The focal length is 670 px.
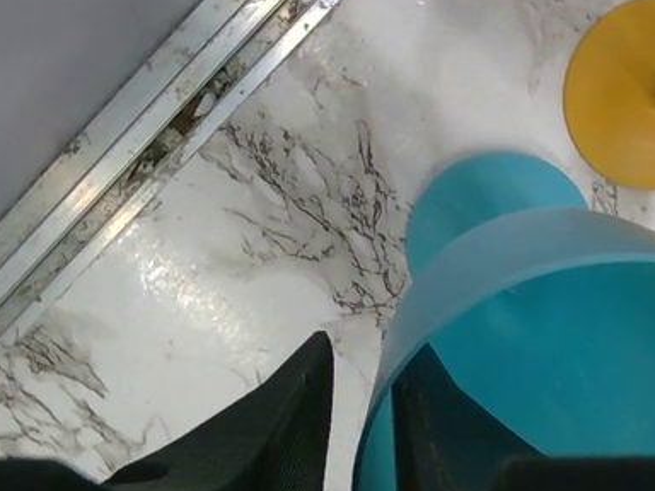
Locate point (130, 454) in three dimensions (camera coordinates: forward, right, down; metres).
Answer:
(0.292, -0.083, 0.089)

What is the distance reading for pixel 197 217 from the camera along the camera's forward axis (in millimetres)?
272

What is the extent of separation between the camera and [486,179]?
0.851 feet

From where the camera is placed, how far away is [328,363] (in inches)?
5.04

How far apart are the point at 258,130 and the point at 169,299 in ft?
0.25

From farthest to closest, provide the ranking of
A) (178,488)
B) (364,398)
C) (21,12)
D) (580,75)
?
(364,398) > (580,75) > (21,12) > (178,488)

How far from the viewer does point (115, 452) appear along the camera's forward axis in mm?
292

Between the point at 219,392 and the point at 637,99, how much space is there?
0.680 ft

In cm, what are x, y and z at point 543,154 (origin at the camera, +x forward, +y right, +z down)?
(26.1, 8.6, -3.6)

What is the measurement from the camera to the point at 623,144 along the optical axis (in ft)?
0.84

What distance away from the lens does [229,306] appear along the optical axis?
27.8 cm

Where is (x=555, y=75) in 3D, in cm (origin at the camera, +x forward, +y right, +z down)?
(25.5, 8.9, -6.6)

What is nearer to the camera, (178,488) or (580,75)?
(178,488)

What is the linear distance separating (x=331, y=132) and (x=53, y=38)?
10.2 cm

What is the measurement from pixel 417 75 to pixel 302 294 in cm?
9.8

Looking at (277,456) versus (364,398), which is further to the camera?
(364,398)

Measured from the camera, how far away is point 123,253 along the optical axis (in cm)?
27.6

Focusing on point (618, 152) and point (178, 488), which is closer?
point (178, 488)

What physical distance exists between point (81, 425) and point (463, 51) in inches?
8.64

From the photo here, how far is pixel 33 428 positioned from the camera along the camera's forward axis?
292mm

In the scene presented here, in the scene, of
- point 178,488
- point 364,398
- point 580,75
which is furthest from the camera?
point 364,398

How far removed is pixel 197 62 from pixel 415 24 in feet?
0.30

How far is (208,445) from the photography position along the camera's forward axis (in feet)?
0.28
